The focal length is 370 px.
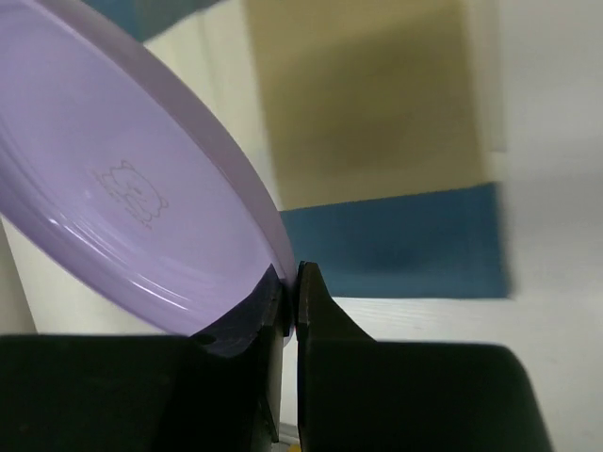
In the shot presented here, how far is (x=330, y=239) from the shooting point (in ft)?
1.101

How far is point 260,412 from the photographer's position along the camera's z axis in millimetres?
64

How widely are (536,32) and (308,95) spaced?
6.65 inches

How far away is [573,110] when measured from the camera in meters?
0.238

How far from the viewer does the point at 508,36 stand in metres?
0.245

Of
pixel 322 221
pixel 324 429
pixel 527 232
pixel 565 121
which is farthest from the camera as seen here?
pixel 322 221

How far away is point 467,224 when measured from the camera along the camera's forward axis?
27.9cm

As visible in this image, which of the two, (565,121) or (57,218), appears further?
(565,121)

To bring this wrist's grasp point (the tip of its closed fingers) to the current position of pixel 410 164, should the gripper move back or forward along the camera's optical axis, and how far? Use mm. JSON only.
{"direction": "forward", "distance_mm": 141}

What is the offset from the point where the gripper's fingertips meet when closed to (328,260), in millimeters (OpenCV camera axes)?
(23, 15, 192)

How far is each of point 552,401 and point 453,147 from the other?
21.1 centimetres

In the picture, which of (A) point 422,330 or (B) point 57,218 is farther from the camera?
(A) point 422,330

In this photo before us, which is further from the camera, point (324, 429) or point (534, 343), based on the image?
point (534, 343)

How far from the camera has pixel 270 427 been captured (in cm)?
7.9

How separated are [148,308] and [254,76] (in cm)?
22.4

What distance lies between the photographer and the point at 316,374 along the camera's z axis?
0.031 m

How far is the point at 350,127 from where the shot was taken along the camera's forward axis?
1.003ft

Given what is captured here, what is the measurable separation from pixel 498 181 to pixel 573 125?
0.183ft

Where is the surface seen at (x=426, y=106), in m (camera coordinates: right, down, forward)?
(0.087, -0.087, 0.276)

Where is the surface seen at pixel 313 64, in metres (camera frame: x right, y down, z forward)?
(0.003, -0.133, 0.309)

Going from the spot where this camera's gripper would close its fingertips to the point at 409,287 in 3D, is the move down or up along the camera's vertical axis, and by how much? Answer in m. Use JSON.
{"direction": "down", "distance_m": 0.035}

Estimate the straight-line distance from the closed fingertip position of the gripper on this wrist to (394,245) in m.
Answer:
0.177

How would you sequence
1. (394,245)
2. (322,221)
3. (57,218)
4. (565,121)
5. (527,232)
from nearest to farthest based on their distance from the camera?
(57,218), (565,121), (527,232), (394,245), (322,221)

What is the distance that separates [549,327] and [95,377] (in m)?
0.317

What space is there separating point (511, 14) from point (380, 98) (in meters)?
0.100

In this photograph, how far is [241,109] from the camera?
351 mm

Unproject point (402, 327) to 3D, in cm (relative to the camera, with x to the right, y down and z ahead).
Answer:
(8.2, 9.2, 32.7)
